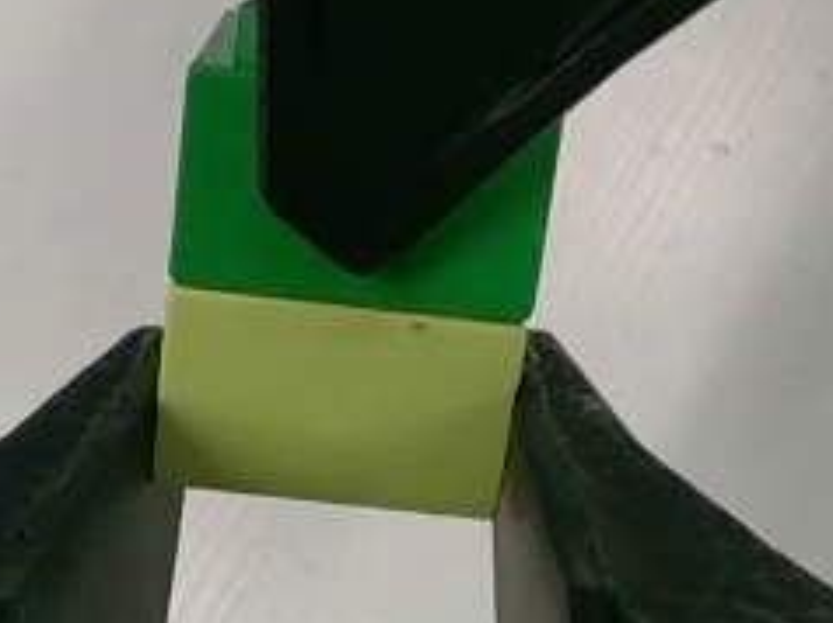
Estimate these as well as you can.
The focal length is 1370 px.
distance from the lime brick @ column 313, row 400 to the green brick @ column 477, row 267 - 0.7 inches
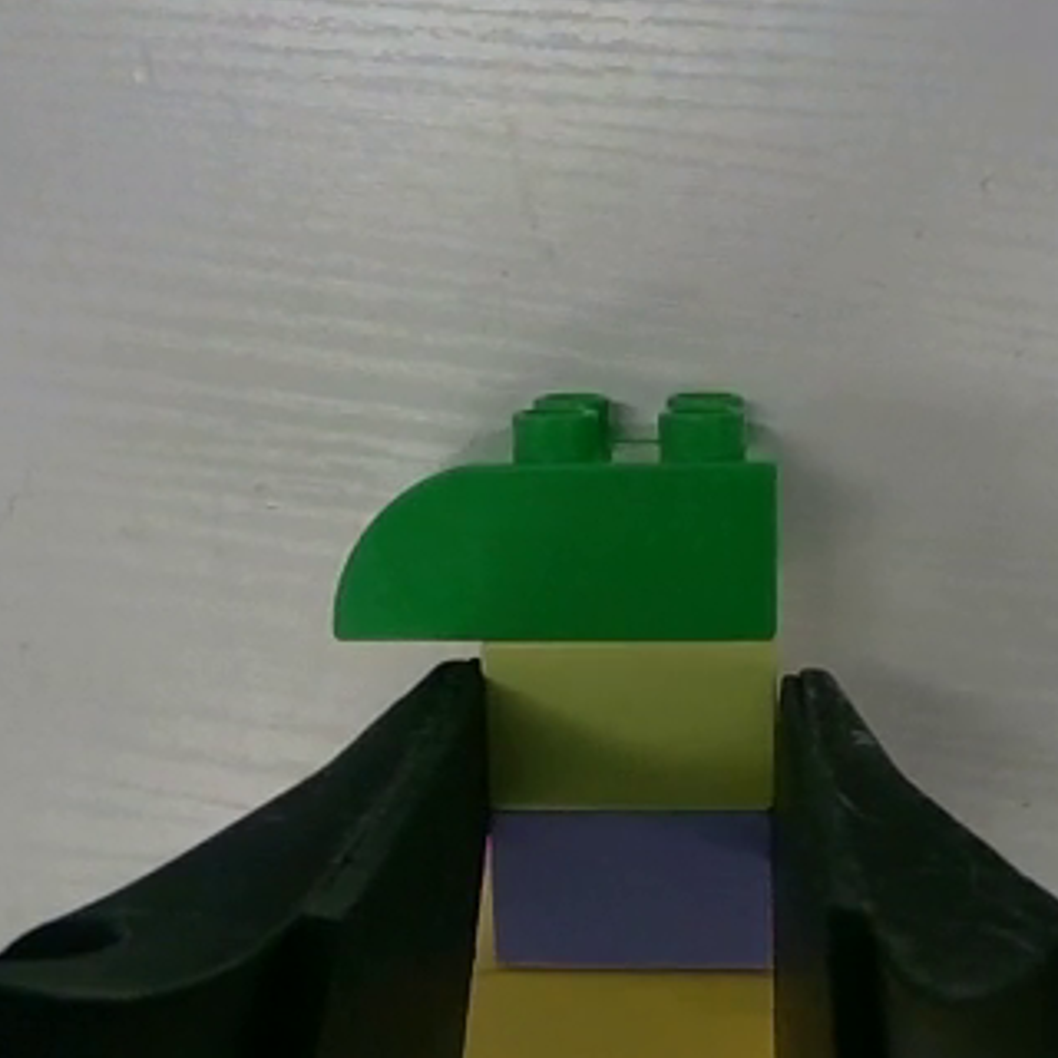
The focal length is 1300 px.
distance from the dark green curved brick @ column 600, row 533 to the purple brick @ column 666, row 894 - 1.6 inches
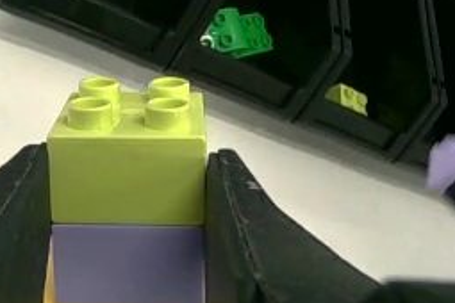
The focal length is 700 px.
distance from the purple brick @ column 107, row 262 to the glossy lime brick @ column 127, row 150 - 1.0 inches
